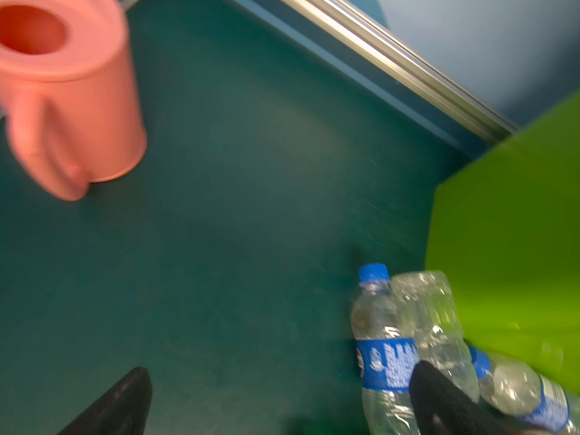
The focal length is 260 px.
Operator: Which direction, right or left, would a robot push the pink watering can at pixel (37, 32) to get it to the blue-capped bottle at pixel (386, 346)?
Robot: Right
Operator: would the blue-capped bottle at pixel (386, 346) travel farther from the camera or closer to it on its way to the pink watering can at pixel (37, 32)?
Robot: Closer
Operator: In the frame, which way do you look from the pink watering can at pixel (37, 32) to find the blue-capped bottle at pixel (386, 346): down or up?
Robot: Down
